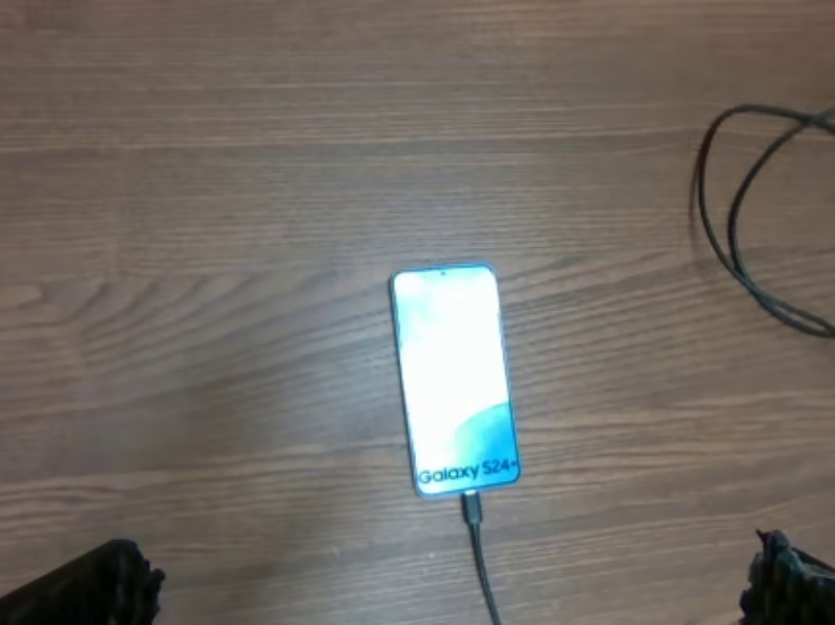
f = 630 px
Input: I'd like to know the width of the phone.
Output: 7.5 centimetres
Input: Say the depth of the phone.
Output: 44.7 centimetres
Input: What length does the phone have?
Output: 15.7 centimetres
